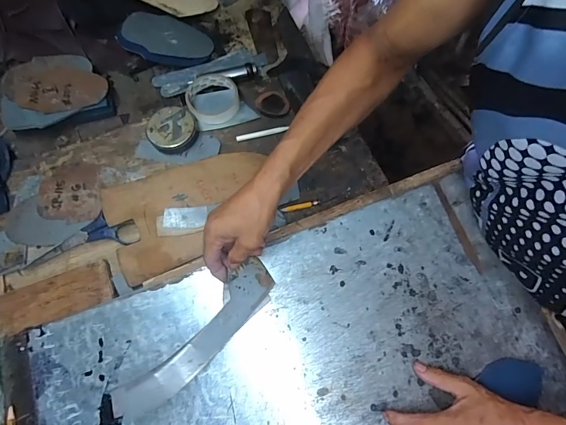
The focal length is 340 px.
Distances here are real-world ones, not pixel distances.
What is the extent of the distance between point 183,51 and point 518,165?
0.576 meters

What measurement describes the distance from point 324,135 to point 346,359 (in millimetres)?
281

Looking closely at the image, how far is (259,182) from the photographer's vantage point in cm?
39.3

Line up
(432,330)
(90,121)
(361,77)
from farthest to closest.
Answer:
1. (90,121)
2. (432,330)
3. (361,77)

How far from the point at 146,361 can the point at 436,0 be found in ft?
1.633

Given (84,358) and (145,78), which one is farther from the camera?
(145,78)

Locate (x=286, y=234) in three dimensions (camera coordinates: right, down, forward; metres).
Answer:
(0.006, 0.030, 0.483)

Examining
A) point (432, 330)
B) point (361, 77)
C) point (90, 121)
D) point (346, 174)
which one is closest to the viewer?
point (361, 77)

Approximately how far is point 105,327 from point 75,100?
364mm

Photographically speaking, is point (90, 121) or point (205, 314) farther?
point (90, 121)

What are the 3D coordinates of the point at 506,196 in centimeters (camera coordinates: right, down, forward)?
(23.3, -1.6, 34.2)

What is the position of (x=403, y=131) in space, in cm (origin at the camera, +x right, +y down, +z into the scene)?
(56.1, -37.8, 154.9)

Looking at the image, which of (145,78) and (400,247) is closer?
(400,247)

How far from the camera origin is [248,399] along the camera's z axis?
424mm

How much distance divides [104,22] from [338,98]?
50.4 cm

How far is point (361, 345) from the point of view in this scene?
1.435ft

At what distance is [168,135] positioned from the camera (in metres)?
0.540

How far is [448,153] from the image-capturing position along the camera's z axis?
155.8 cm

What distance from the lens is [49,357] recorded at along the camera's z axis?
0.444 meters

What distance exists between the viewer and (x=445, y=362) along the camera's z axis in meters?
0.425

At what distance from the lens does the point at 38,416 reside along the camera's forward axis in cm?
42.4

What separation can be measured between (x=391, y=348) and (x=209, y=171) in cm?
36.1

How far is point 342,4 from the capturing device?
1.578 metres
